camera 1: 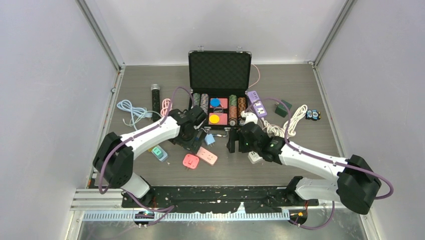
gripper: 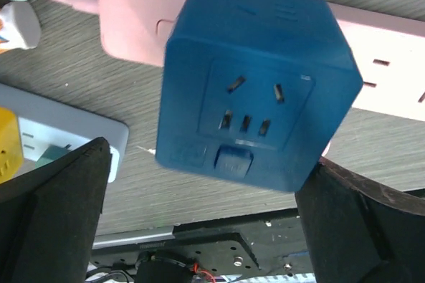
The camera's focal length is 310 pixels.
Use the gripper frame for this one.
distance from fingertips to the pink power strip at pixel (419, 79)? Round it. Distance is 11 cm.
